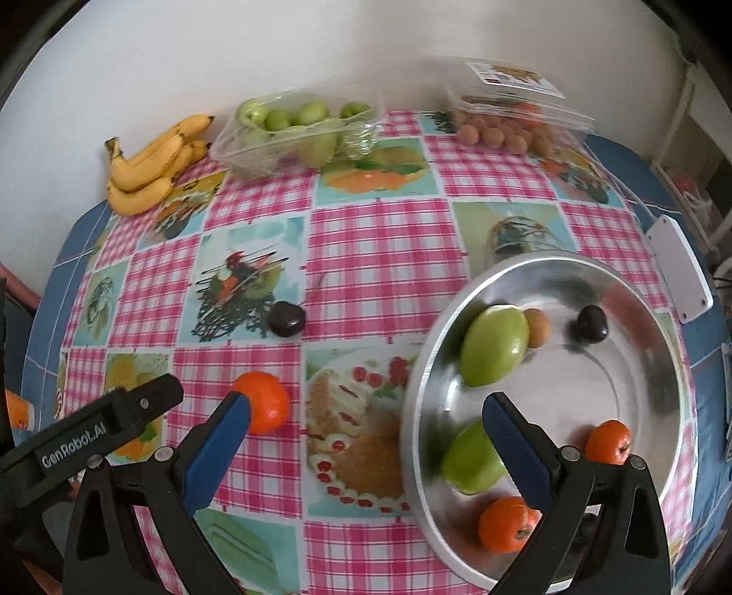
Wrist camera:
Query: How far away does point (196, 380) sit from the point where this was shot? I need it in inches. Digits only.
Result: 7.7
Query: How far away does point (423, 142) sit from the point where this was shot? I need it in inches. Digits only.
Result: 11.2
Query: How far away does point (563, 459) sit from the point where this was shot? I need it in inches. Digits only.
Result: 2.4
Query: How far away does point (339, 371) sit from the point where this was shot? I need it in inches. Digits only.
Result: 7.3
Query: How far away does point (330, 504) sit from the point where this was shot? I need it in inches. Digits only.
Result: 5.9
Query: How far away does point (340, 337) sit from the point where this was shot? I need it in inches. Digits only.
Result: 7.7
